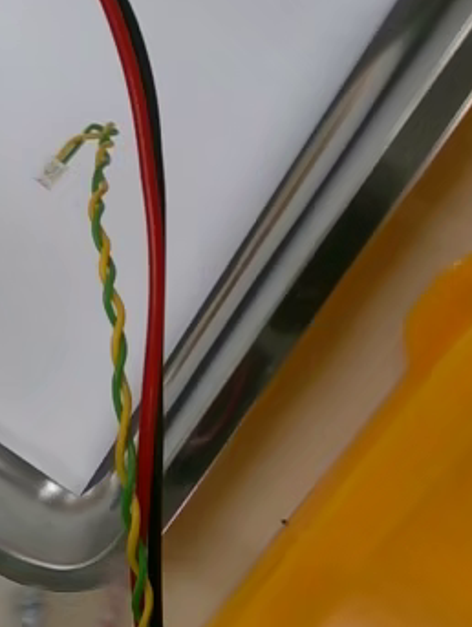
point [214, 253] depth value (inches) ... 8.6
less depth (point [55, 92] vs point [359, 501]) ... point [359, 501]
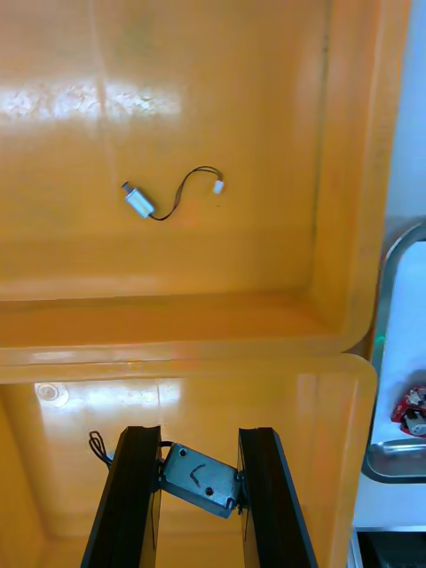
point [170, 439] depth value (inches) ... 13.7
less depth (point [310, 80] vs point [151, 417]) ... point [310, 80]
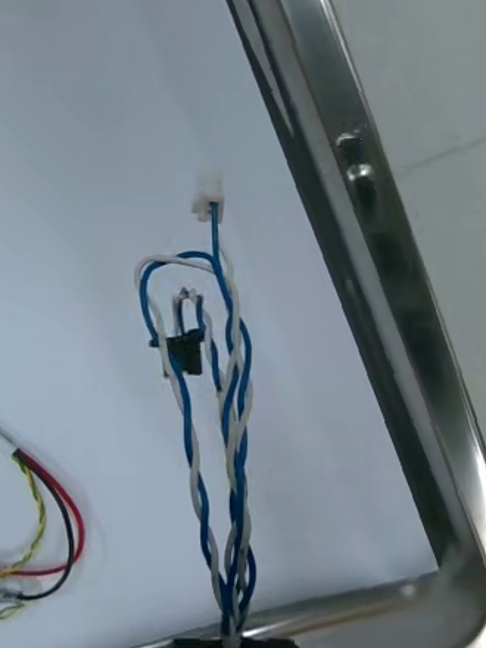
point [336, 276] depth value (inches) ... 7.3
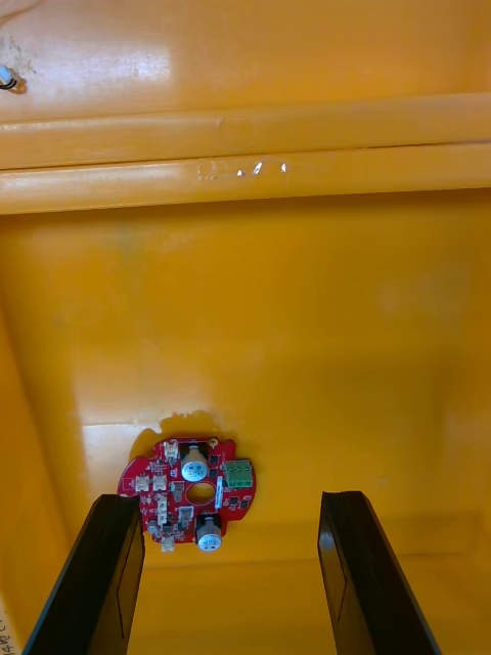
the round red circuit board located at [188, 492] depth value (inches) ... 10.5
